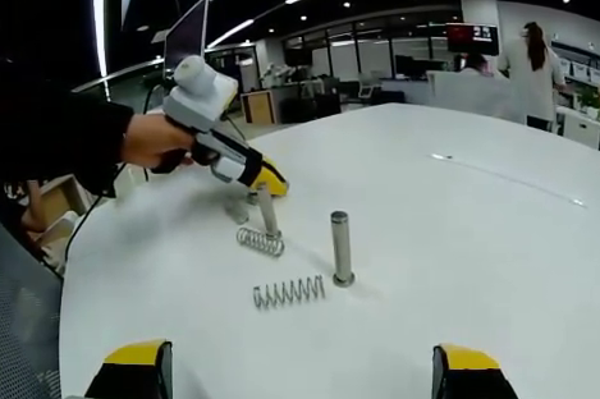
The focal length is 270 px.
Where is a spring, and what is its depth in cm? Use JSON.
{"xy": [279, 294], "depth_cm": 20.4}
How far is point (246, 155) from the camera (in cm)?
31.6
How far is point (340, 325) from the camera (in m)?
0.171
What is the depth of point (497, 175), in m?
0.327
